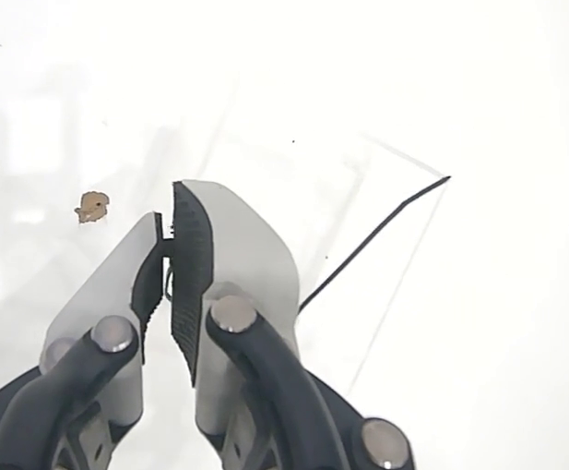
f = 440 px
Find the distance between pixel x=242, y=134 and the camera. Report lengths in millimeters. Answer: 191 mm
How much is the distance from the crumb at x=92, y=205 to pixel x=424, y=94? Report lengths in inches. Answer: 6.6 in
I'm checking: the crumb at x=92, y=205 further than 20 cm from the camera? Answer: no
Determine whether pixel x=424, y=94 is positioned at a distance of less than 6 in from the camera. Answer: no
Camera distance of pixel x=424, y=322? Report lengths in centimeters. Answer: 26.8 cm
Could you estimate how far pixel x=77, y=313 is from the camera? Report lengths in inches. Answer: 3.4 in
